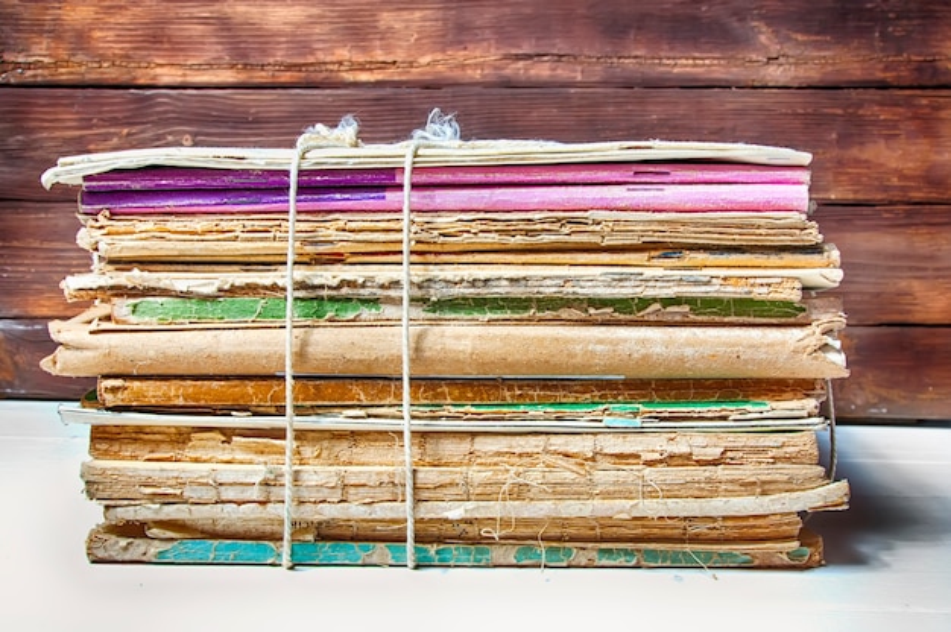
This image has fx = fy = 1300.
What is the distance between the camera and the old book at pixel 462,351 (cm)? Approximately 37 cm.
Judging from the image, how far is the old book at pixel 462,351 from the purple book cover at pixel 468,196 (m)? Approximately 0.04 m.
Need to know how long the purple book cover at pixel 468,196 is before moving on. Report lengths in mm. Approximately 208 mm.
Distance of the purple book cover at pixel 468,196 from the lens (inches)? Approximately 15 in.
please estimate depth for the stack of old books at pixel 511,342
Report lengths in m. Approximately 0.37 m.
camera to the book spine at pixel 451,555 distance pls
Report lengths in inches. Approximately 15 in.
